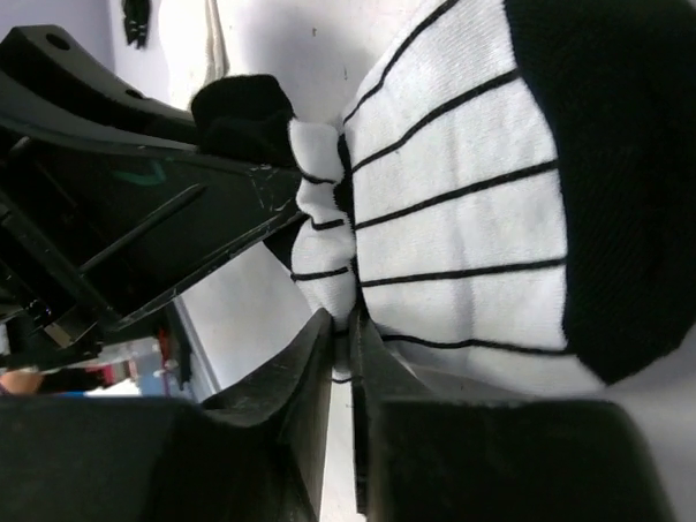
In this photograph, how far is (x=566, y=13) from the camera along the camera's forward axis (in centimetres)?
7.4

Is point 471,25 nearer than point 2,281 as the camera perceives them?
Yes

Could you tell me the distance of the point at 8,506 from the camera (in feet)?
0.098

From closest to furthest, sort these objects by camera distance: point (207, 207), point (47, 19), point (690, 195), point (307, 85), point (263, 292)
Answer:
1. point (690, 195)
2. point (207, 207)
3. point (307, 85)
4. point (263, 292)
5. point (47, 19)

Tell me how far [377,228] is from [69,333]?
10.6 cm

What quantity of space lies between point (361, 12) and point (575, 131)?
0.088 m

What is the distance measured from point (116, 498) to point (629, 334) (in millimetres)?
79

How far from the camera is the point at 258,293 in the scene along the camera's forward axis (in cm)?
25.3

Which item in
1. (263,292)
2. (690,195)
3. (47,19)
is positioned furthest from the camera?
(47,19)

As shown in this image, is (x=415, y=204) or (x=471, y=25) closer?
(x=471, y=25)

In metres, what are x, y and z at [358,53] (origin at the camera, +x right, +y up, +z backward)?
(0.003, 0.065, -0.141)

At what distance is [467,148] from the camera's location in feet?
0.308

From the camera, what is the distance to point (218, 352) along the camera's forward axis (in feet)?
1.152

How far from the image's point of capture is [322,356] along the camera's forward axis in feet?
0.330

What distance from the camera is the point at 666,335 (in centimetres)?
7.5

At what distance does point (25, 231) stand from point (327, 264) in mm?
94

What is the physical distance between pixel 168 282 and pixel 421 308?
9.0 centimetres

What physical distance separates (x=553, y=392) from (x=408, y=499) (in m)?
0.076

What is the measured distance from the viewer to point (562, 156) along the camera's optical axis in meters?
0.077

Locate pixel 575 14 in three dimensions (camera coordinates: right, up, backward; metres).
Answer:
(0.038, 0.041, -0.073)

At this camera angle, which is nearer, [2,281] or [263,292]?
[2,281]

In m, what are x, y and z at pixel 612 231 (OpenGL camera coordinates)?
(0.044, 0.005, -0.074)

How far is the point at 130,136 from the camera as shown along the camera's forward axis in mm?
138
